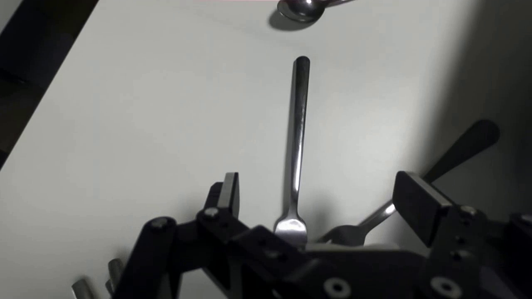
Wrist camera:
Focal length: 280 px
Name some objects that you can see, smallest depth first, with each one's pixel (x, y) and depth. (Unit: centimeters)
1. metal utensil handle: [115, 266], 21.3 cm
2. silver metal fork: [291, 228], 21.7 cm
3. metal utensil handle: [483, 134], 22.6 cm
4. metal utensil handle: [302, 63], 23.9 cm

